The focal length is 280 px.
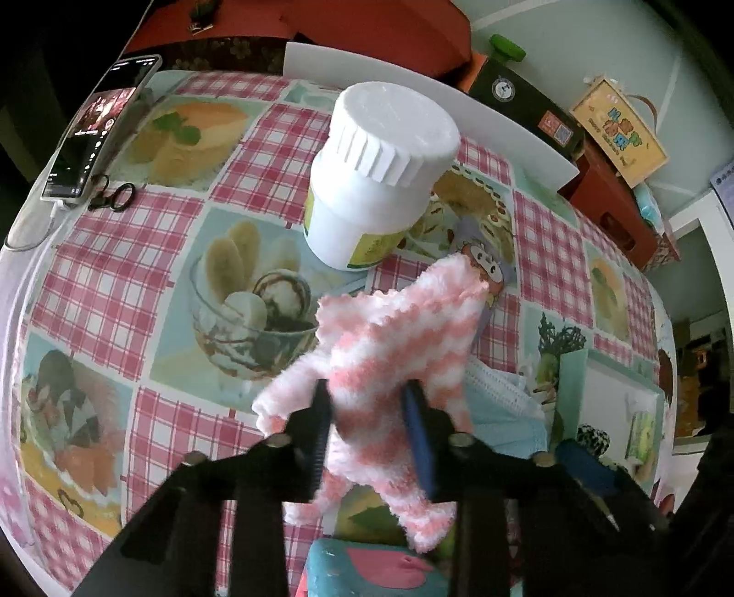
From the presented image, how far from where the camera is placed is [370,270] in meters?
0.176

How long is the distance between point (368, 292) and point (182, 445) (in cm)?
14.2

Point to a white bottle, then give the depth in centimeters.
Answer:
(381, 174), 8.9 centimeters

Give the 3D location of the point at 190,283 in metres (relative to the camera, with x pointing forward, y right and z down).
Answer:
(0.141, -0.102, -0.019)

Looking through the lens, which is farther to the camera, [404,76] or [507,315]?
[404,76]

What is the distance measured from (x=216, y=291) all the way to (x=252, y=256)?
0.030m

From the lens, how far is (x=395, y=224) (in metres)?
0.117

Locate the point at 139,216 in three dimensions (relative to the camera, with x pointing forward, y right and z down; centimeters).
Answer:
(13.7, -15.5, -6.8)

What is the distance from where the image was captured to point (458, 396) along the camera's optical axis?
12.8 cm

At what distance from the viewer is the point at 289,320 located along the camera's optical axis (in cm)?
15.4

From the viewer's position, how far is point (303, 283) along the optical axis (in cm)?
16.2

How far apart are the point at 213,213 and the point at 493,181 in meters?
0.245

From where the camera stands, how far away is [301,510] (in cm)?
11.3

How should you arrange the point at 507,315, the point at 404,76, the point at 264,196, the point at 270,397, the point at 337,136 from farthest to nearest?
the point at 404,76, the point at 507,315, the point at 264,196, the point at 270,397, the point at 337,136

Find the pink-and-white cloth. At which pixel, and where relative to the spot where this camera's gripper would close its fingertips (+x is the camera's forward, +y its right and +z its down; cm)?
[395, 349], offset (-1.6, 1.2, -2.1)

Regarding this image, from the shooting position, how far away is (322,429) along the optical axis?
87 mm

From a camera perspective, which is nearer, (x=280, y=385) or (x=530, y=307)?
(x=280, y=385)

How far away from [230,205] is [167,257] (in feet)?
0.174

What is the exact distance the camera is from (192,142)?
6.33 inches
